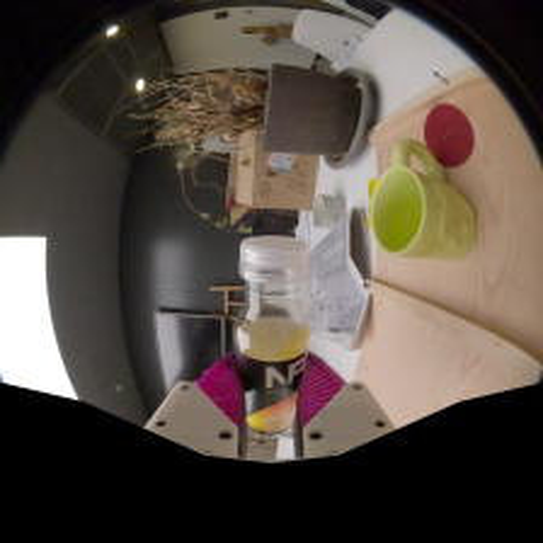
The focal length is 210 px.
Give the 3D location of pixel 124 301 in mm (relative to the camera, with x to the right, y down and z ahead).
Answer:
(-2018, 429, 2345)

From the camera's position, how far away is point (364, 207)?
0.370 meters

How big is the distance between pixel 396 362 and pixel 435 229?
21.7cm

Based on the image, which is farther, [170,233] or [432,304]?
[170,233]

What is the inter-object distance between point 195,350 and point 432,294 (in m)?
2.634

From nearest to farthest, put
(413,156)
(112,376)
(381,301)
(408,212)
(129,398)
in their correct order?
(408,212), (413,156), (381,301), (112,376), (129,398)

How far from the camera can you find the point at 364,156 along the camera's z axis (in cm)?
34.8

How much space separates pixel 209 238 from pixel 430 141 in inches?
94.70

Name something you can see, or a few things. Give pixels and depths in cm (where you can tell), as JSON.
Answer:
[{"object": "lime-green mug", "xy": [418, 214], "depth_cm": 17.7}, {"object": "bottle", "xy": [275, 316], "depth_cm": 10.7}, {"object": "small wooden box", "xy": [272, 175], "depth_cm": 65.5}, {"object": "round red coaster", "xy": [449, 132]}, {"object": "grey container", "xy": [311, 110], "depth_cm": 28.9}]

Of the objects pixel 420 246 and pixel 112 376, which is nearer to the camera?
pixel 420 246

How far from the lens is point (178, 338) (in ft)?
7.669

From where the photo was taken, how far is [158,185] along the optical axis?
2.284 m

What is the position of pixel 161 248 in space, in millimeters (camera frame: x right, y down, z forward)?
(-1372, -269, 2341)

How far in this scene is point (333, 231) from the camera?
1.555 feet

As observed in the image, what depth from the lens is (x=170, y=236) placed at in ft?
7.676

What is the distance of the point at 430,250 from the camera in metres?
0.137

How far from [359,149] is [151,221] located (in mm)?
2622

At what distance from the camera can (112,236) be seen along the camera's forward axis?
2.139 metres
